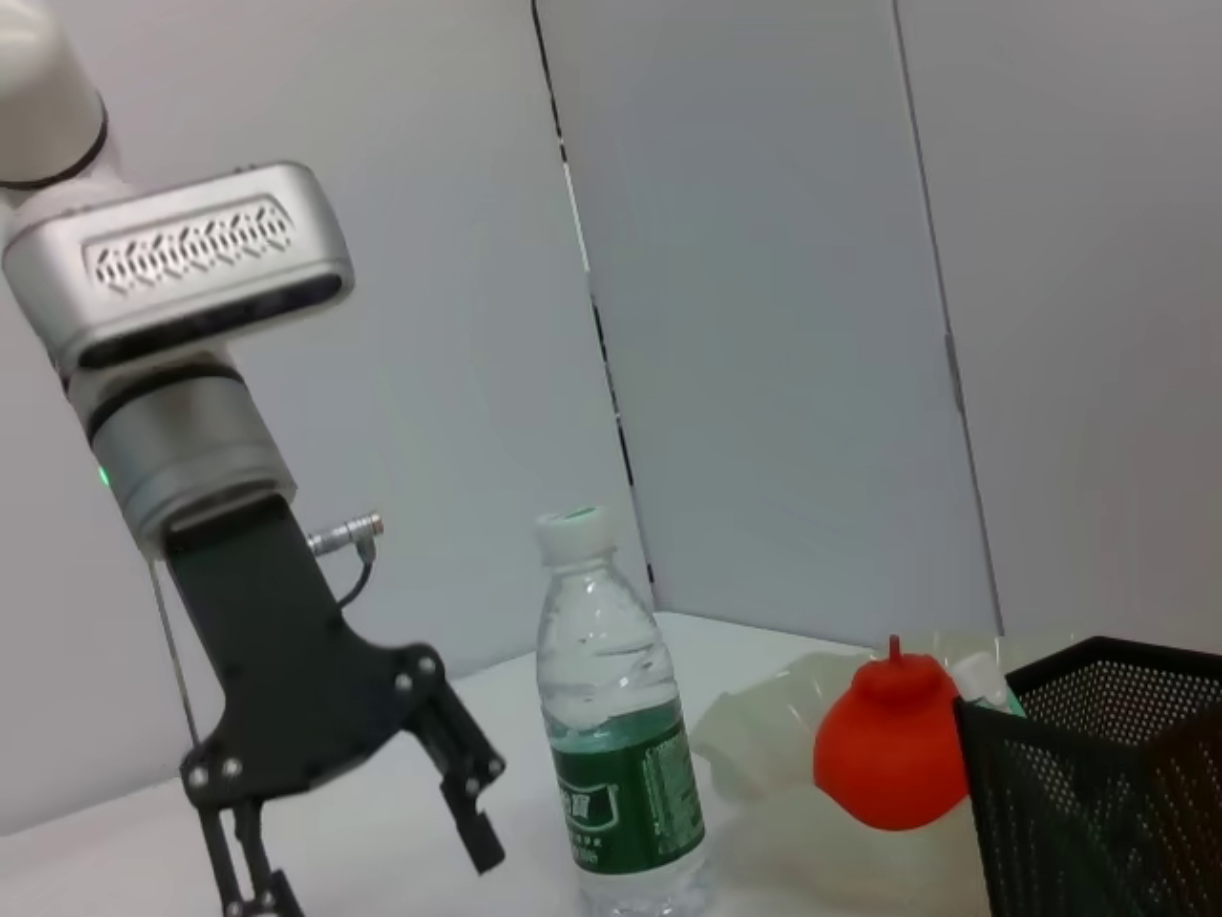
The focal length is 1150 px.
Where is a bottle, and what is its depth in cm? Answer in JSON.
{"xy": [615, 717], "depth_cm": 48.6}
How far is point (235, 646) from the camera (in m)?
0.396
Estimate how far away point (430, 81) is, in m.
0.944
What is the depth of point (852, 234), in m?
0.735
